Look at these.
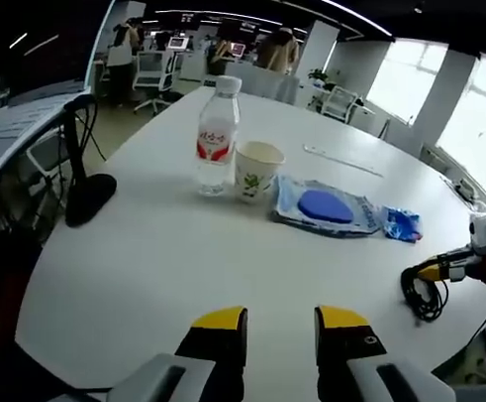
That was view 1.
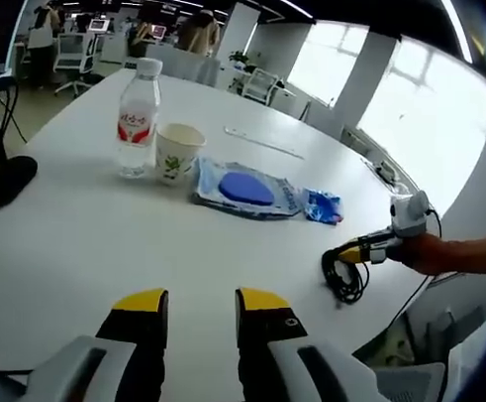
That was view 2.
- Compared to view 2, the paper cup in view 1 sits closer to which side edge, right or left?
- right
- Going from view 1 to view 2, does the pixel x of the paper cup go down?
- yes
